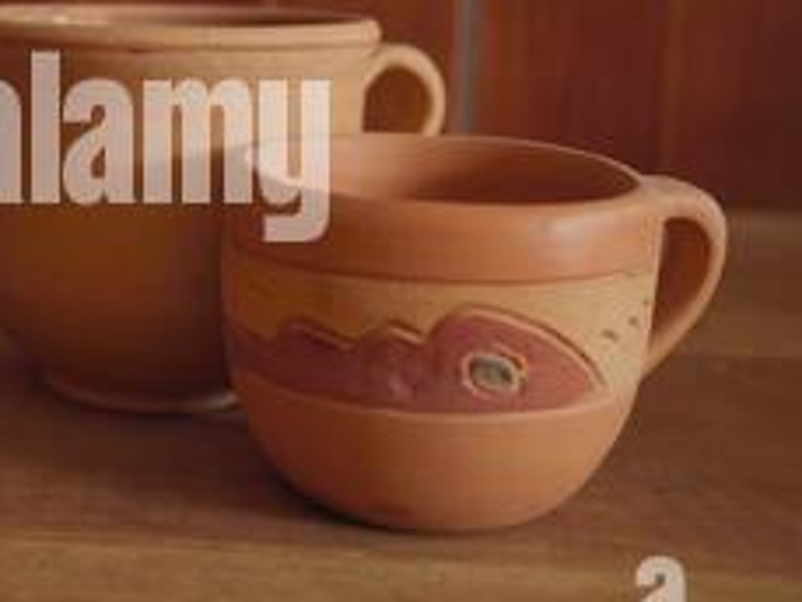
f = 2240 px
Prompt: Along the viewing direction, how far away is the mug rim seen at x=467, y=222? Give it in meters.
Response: Close to 0.474 m.

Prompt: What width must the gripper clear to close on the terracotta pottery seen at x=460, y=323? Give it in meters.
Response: Something like 0.088 m.

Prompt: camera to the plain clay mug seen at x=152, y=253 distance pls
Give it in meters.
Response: 0.553 m from the camera.

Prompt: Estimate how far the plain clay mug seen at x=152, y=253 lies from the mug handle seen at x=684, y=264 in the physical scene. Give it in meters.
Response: Estimated: 0.128 m.

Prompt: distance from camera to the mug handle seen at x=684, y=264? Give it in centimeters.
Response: Roughly 52.6 cm from the viewpoint.

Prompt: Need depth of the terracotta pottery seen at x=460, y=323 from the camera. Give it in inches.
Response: Its depth is about 18.8 in.

